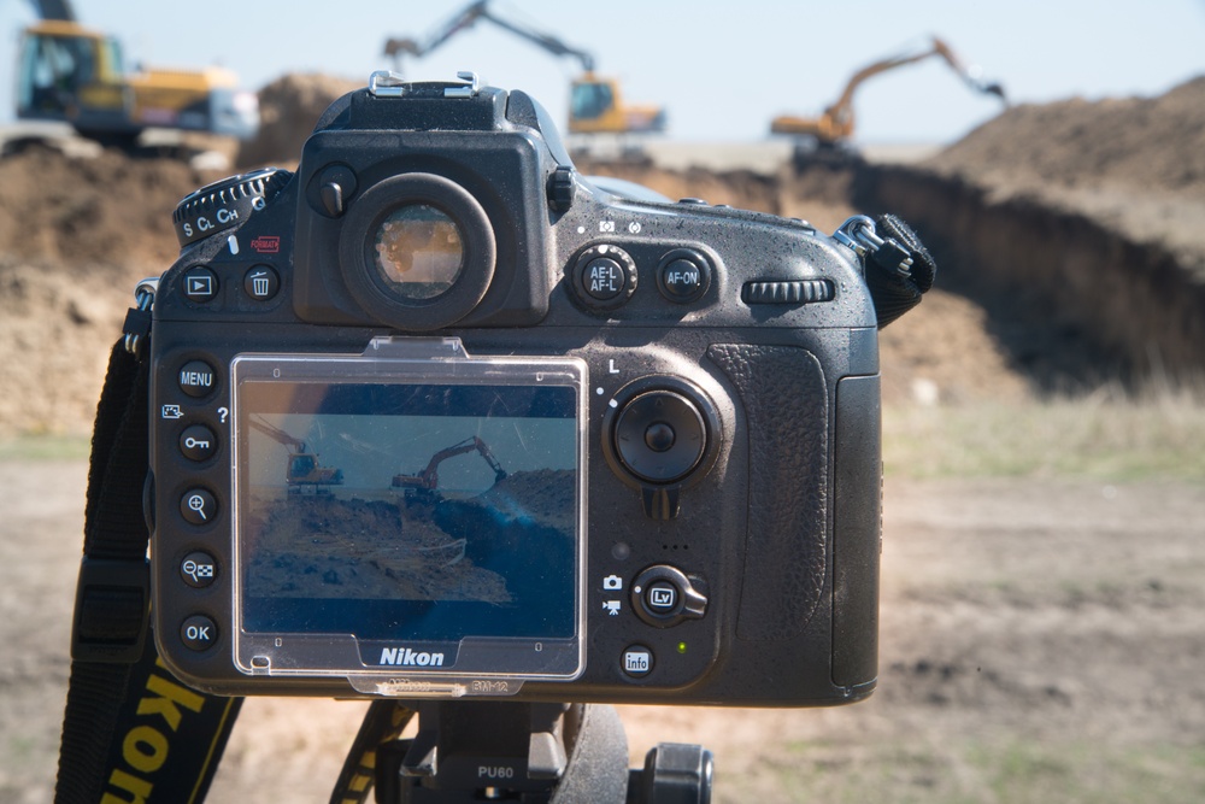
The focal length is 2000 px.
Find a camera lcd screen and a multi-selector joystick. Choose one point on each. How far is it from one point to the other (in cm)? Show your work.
Camera lcd screen: pixel (409, 505), depth ~ 39.7 cm
Multi-selector joystick: pixel (660, 440), depth ~ 39.5 cm
Gap in the image plane ~ 5.2 cm
Depth gap = 39.7 - 39.5 = 0.2 cm
Total distance = sqrt(gap in the image plane**2 + depth gap**2) = sqrt(5.2**2 + 0.2**2) = 5.2 cm
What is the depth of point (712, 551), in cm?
40.1
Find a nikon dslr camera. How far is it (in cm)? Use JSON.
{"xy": [511, 429], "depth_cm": 39.7}
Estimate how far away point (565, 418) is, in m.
0.397
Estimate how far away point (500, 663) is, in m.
0.399
